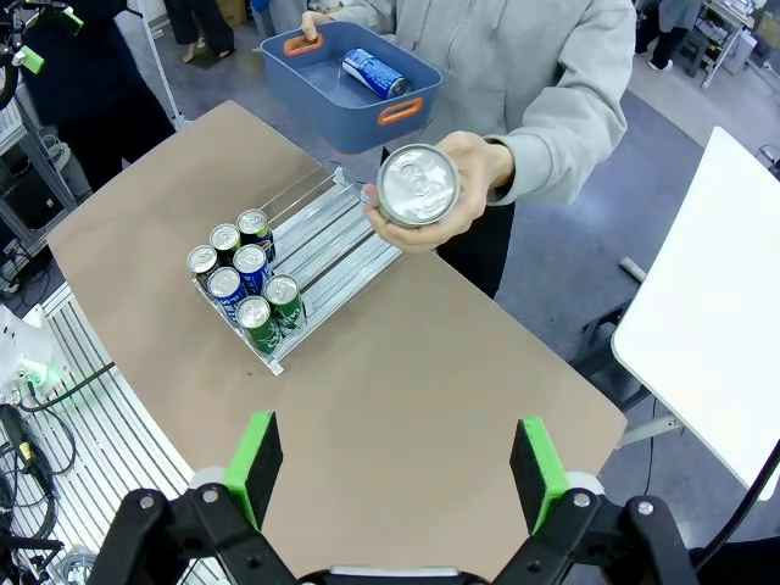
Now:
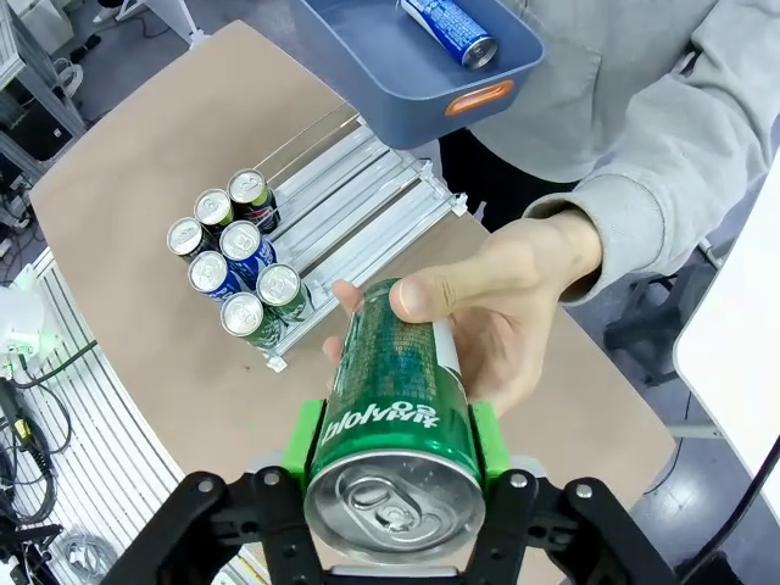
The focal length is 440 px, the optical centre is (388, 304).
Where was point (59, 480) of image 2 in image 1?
[60, 502]
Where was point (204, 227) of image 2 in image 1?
[218, 252]
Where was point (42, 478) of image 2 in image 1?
[42, 500]
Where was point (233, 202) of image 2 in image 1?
[242, 234]
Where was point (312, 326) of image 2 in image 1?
[305, 336]
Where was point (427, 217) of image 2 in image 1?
[393, 249]
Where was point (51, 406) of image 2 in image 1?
[56, 431]
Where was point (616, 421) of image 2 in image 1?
[568, 401]
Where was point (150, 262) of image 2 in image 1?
[162, 292]
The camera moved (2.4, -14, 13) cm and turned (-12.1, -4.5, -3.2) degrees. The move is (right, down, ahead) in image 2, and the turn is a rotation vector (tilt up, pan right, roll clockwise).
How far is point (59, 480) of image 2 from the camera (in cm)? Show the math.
In image 1: (60, 502)
Lens distortion: too large to triangulate
Estimated depth ≈ 68.2 cm
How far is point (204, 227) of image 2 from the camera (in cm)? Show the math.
In image 1: (218, 252)
Lens distortion: too large to triangulate
Estimated depth ≈ 53.7 cm
